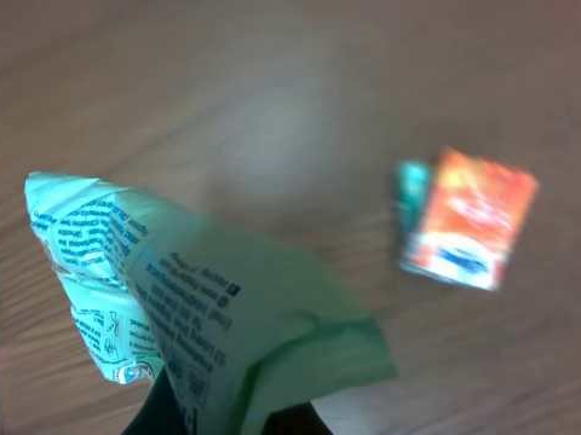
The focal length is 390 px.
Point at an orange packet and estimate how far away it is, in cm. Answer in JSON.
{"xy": [460, 243], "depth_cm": 25.3}
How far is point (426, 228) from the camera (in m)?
0.26
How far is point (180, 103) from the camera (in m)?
0.30
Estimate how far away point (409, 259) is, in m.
0.27
